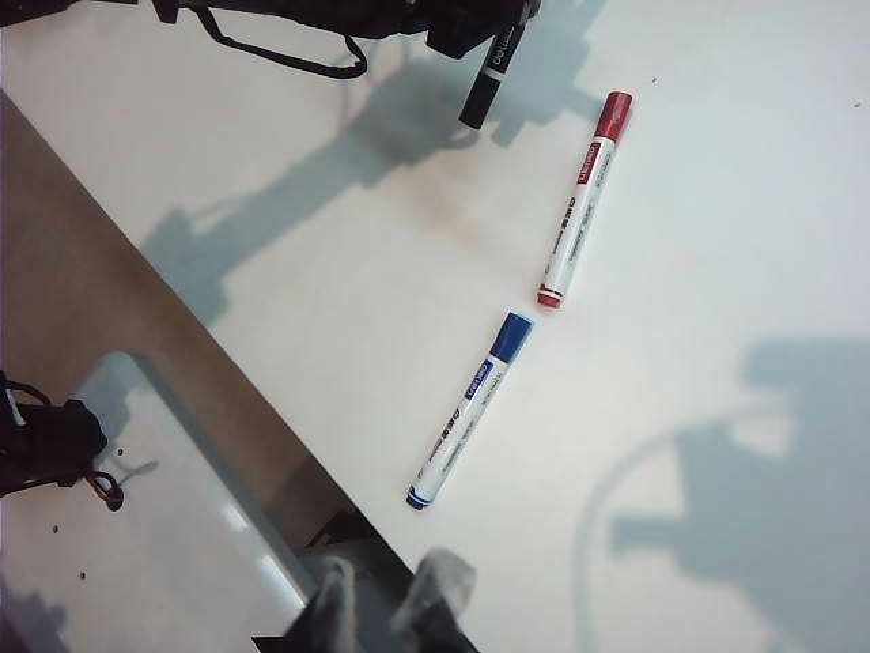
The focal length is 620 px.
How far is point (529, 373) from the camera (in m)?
0.41
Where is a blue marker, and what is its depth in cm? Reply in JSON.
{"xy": [469, 411], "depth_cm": 40.5}
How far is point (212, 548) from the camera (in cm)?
47.5
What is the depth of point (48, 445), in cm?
45.8
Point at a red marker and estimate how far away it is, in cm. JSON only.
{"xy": [583, 203], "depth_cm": 39.7}
